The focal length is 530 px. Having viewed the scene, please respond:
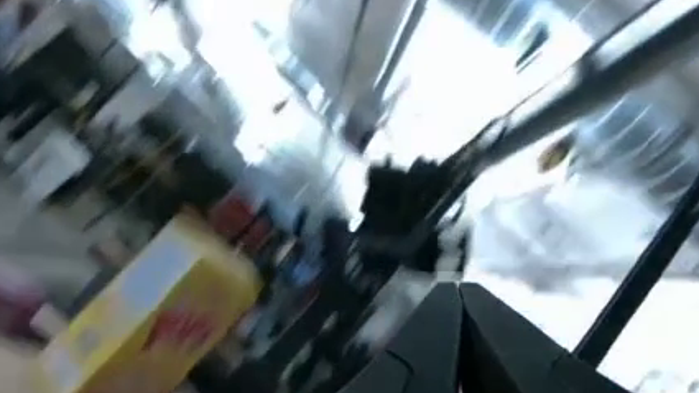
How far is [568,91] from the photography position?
1968 millimetres

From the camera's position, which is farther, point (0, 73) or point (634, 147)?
point (0, 73)

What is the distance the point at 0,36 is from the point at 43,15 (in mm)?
402

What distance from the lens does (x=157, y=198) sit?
17.345 feet

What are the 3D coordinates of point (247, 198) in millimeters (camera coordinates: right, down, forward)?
(-962, 21, 5313)

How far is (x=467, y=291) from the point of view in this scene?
98 mm

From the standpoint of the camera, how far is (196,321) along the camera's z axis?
1.253ft

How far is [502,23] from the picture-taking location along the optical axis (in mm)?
2289

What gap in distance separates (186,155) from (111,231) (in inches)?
39.26

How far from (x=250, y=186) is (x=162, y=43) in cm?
153.6

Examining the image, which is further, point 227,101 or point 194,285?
point 227,101

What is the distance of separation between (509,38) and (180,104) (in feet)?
12.258

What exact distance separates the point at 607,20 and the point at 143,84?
14.333 feet

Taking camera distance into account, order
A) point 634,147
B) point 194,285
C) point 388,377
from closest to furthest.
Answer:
point 388,377, point 194,285, point 634,147

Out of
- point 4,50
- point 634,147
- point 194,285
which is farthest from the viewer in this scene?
point 4,50

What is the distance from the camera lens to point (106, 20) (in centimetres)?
515.0

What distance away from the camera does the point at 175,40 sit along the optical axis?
5226 mm

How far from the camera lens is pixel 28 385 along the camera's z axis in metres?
0.341

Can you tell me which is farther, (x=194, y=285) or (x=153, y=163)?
(x=153, y=163)

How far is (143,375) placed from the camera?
0.369 metres

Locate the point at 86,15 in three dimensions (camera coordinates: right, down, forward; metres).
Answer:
(-2.332, -1.617, 5.131)

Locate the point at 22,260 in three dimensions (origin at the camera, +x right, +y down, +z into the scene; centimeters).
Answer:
(-220.2, 44.2, 387.4)

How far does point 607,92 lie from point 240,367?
163.1cm
